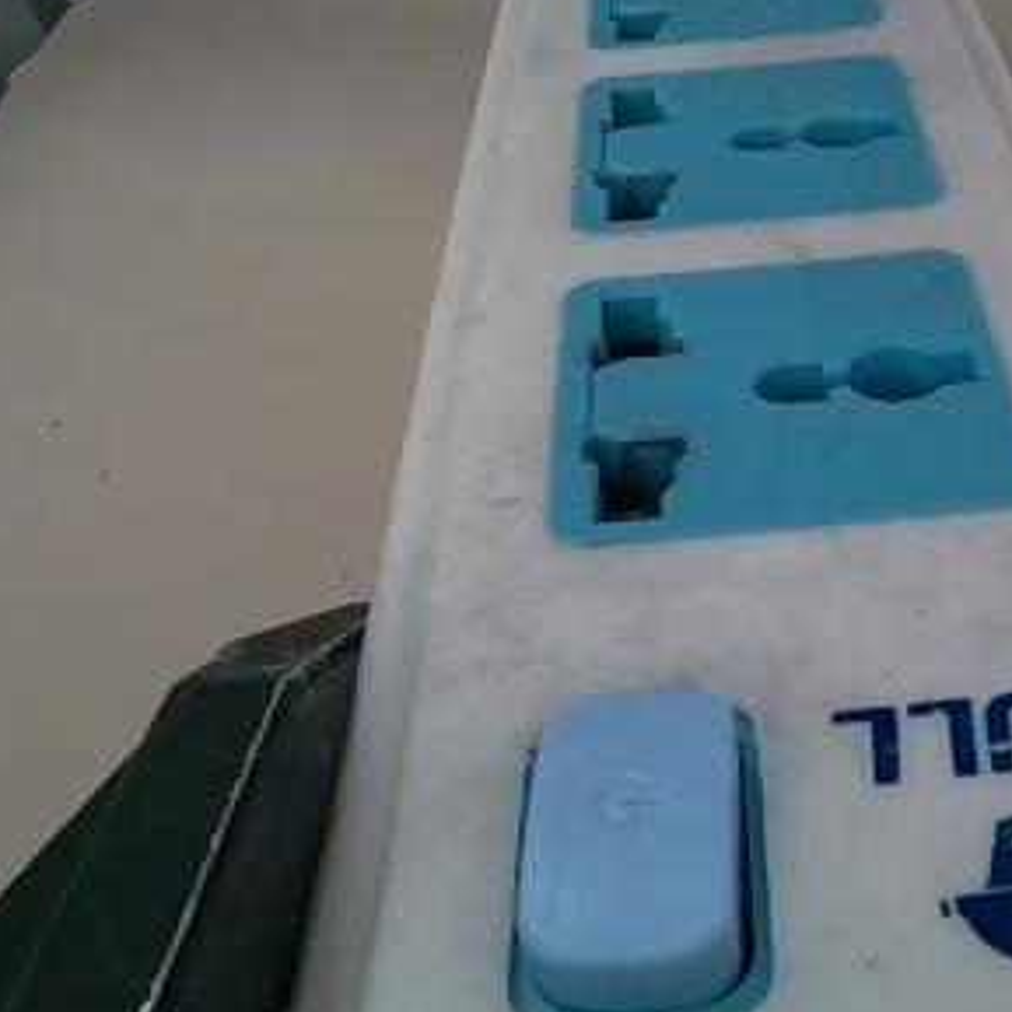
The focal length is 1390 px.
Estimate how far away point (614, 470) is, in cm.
9.5
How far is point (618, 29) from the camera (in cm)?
15.2
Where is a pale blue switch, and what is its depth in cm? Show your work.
Position in the image: (625, 852)
Endpoints: (523, 852), (740, 852)
Size in pixels = 740 - 523 = 217 px
True size ≈ 1.0 cm
Distance = focal length · true size / size in pixels = 1390 · 1.0 / 217 = 6.4 cm
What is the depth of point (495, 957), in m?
0.066
